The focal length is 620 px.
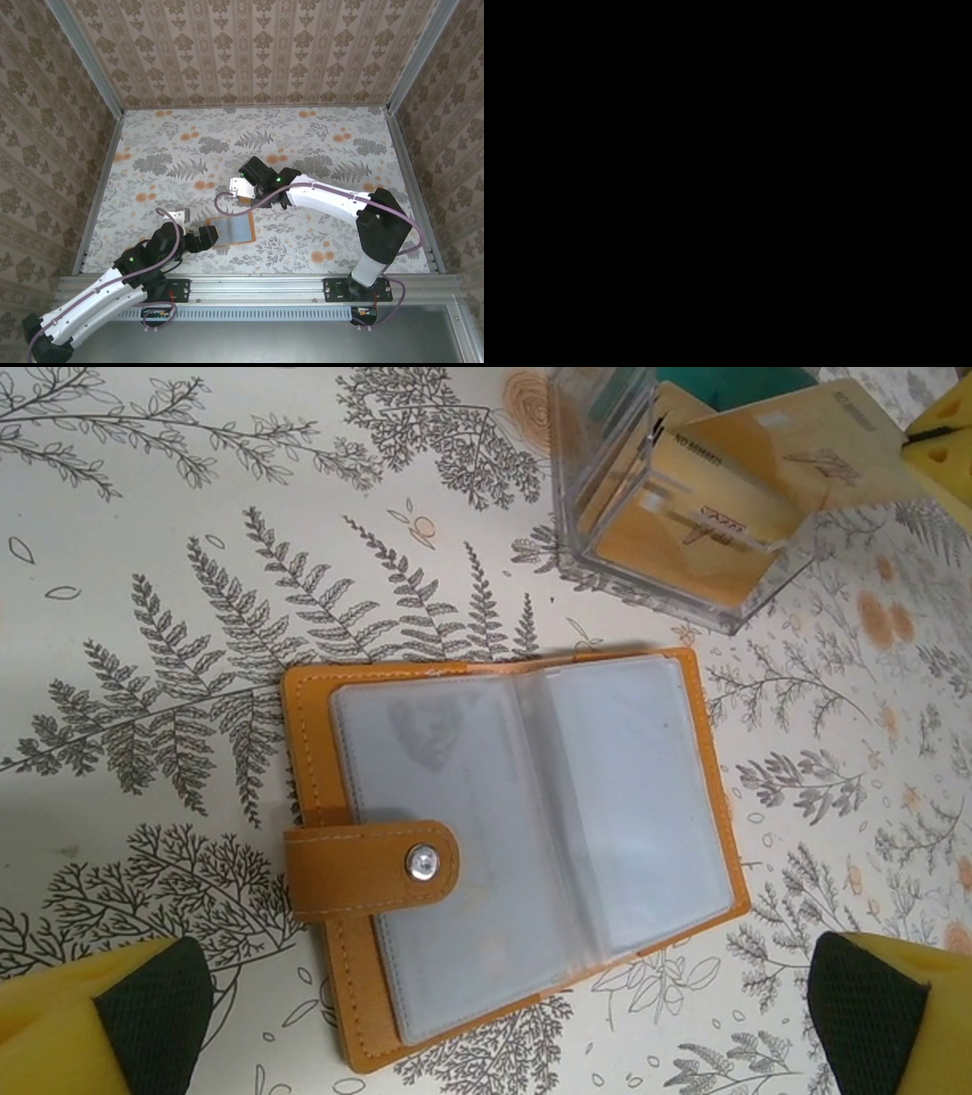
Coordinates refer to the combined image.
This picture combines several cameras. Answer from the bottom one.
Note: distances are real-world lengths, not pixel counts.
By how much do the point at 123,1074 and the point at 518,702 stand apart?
5.59 inches

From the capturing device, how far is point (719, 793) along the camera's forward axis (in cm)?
23.5

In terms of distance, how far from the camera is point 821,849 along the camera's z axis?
0.286m

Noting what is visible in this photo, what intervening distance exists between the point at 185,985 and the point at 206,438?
0.490 feet

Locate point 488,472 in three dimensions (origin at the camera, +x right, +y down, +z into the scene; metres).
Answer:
(0.001, -0.095, 0.230)

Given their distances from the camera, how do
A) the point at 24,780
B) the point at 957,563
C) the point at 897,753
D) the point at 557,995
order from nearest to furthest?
the point at 24,780 < the point at 557,995 < the point at 897,753 < the point at 957,563

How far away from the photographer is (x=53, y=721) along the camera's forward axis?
0.137m

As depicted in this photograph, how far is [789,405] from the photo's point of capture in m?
0.189

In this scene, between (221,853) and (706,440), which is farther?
(706,440)

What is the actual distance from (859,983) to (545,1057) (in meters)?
0.123

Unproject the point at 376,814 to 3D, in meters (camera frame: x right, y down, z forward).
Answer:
(-0.028, 0.022, 0.163)

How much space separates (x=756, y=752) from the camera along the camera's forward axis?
0.278m

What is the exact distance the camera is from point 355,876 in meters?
0.147

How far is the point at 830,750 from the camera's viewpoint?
0.314 m

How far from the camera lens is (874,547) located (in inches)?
16.19

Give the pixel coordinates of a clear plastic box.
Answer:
(589, 467)

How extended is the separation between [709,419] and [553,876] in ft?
0.533

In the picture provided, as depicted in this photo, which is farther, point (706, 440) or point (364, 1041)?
point (706, 440)
